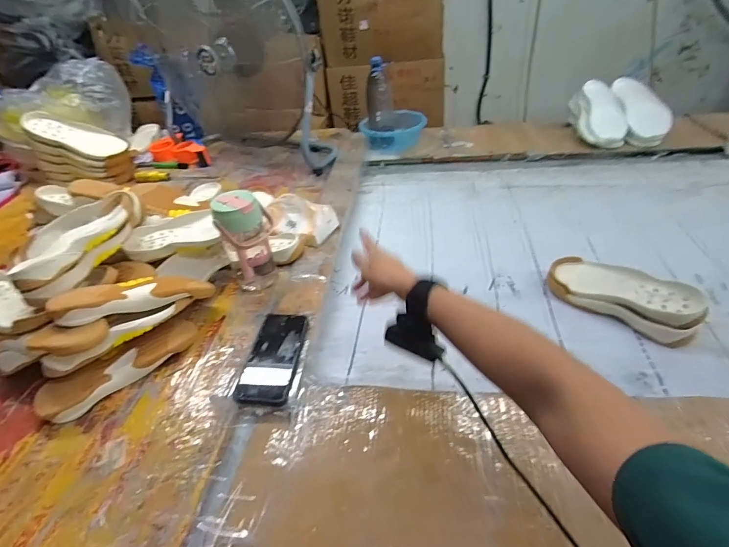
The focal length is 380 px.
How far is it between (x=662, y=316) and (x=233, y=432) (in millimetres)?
682

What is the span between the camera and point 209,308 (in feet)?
2.383

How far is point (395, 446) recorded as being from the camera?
1.613ft

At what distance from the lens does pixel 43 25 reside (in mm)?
2001

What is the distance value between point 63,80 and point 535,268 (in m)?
1.554

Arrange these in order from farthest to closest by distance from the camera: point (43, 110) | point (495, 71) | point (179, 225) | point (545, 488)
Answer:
point (495, 71), point (43, 110), point (179, 225), point (545, 488)

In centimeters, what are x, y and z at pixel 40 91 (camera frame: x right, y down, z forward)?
(-105.6, -59.4, 123.8)

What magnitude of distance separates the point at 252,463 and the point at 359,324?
30.9cm

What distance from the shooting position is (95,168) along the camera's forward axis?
1160 mm

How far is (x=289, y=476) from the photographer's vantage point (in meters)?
0.478

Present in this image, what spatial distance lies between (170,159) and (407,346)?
3.955 ft

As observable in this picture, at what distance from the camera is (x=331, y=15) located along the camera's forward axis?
1905mm

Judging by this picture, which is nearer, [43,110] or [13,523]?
[13,523]

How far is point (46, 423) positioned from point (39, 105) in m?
1.074

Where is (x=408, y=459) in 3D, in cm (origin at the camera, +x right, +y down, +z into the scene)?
(5.5, 23.3, 47.7)

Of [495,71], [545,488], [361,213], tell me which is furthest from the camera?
[495,71]

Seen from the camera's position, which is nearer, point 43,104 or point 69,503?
point 69,503

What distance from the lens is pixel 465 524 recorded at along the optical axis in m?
0.432

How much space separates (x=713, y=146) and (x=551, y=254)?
2.720 feet

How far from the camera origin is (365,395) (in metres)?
0.555

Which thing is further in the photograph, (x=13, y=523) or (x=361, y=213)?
(x=361, y=213)

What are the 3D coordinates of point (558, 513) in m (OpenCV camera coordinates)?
(0.215, 0.266, 0.422)

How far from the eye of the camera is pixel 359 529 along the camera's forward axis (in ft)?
1.428
